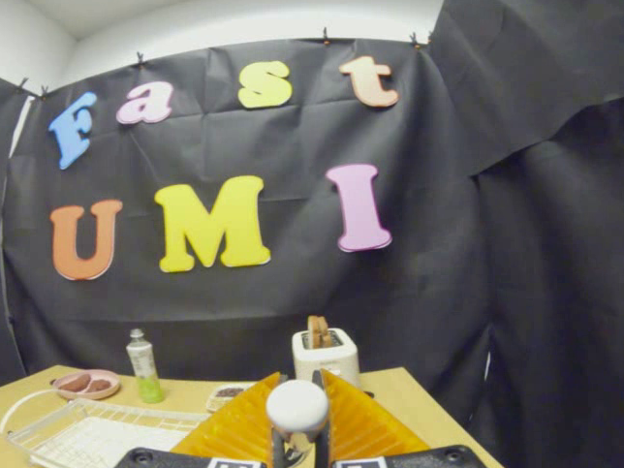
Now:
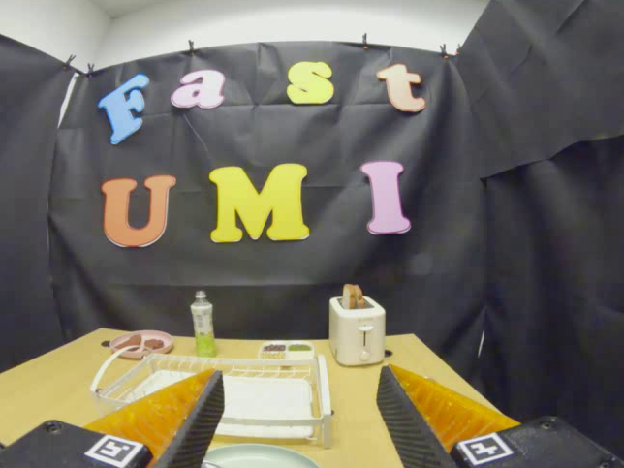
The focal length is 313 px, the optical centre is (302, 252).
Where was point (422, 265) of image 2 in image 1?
[410, 283]
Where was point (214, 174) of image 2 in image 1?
[160, 195]
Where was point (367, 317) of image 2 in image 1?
[332, 358]
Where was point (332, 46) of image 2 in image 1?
[289, 43]
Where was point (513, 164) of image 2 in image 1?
[506, 152]
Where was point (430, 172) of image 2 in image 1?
[411, 174]
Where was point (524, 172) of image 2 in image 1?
[522, 160]
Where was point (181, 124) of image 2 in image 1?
[127, 142]
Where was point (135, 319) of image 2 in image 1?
[91, 357]
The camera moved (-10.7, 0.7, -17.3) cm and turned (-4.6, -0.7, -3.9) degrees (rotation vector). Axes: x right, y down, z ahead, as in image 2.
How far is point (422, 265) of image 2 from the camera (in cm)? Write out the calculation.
In image 1: (410, 283)
Lens distortion: too large to triangulate
Depth by eye ≈ 109.0 cm
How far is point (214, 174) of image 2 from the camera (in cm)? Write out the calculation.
In image 1: (160, 195)
Lens distortion: too large to triangulate
Depth by eye ≈ 107.7 cm
